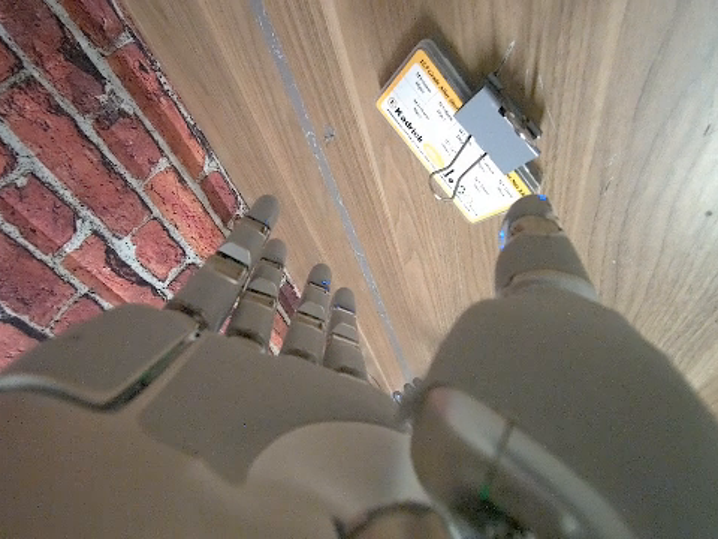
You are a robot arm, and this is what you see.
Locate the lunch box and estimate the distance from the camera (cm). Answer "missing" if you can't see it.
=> missing
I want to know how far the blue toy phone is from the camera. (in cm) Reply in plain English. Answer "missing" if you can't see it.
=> missing
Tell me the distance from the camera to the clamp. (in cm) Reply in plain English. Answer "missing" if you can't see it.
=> 21.7 centimeters from the camera.
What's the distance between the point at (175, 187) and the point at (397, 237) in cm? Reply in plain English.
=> About 35.3 centimeters apart.
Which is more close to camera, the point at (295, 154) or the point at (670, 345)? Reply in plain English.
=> Pretty sure it's the point at (670, 345).
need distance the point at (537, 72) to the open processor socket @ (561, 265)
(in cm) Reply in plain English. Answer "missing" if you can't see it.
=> missing
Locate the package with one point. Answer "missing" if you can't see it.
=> (440, 128)
